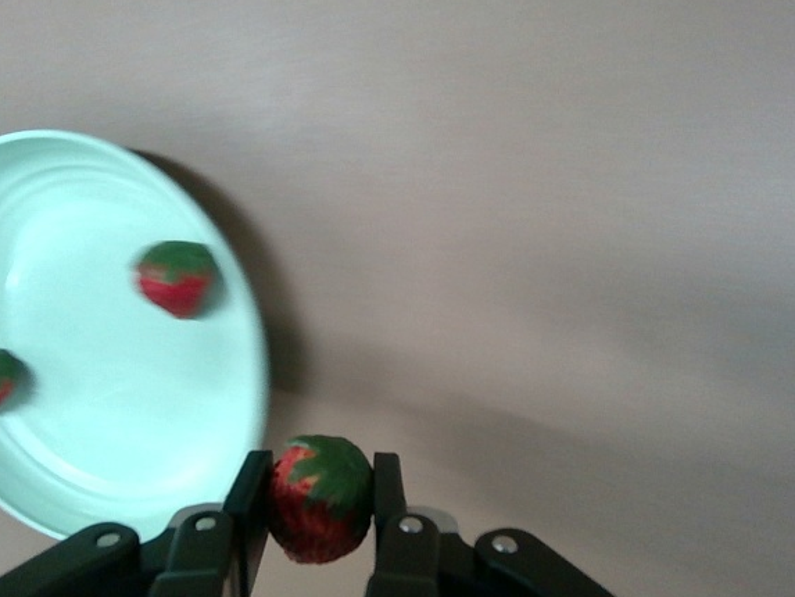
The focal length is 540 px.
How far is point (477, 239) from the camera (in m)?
0.211
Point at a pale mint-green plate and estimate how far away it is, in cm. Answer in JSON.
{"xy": [89, 392], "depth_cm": 27.3}
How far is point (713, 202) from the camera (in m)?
0.187
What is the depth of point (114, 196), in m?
0.245
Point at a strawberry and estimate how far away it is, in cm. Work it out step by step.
Position in the image: (319, 519)
Edge pixels: (321, 435), (321, 564)
Span in pixels = 564 - 435 = 129 px
Actual span ≈ 3.2 cm
Distance = focal length · actual span / span in pixels = 540 · 3.2 / 129 = 13.4 cm
